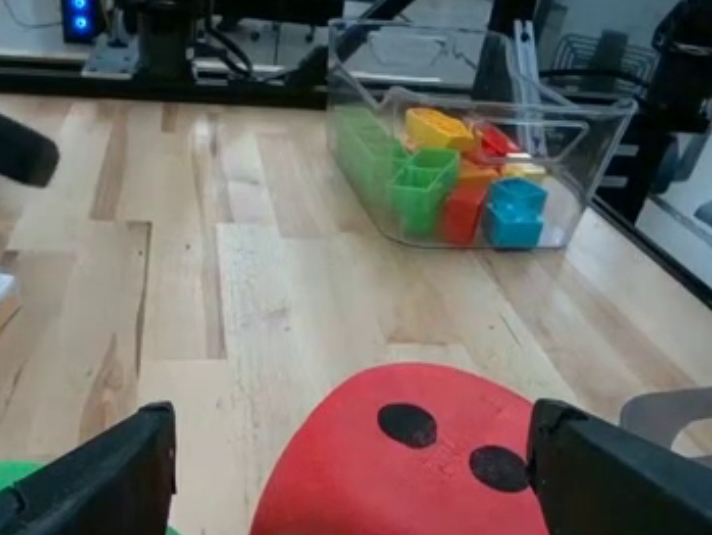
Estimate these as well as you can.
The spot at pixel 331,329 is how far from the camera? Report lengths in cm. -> approximately 36.8 centimeters
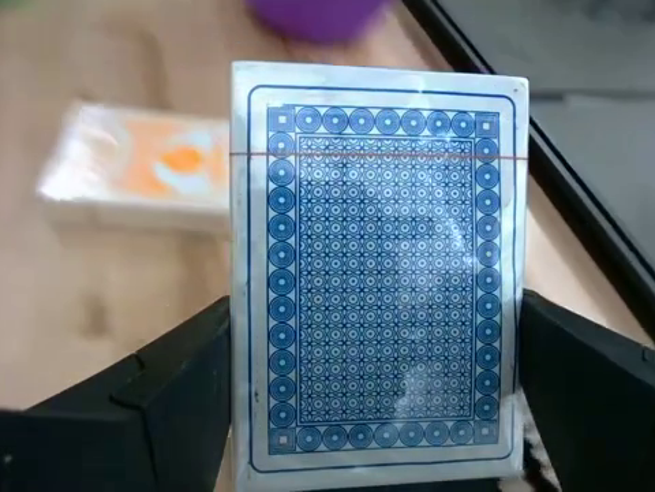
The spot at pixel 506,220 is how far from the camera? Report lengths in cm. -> approximately 9.8 centimeters
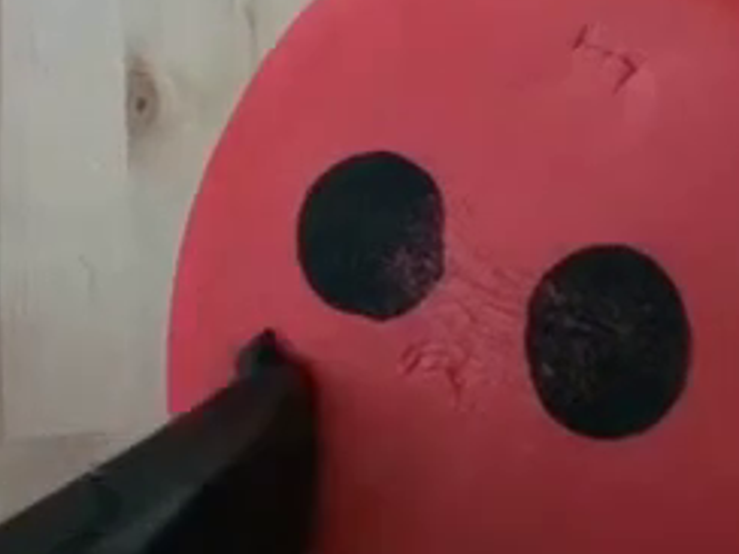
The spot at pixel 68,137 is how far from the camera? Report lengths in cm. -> approximately 19.9 centimeters
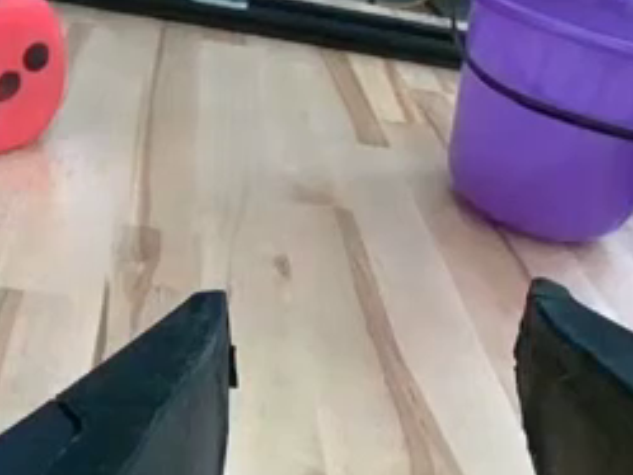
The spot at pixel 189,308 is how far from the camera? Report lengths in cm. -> approximately 9.9 centimeters
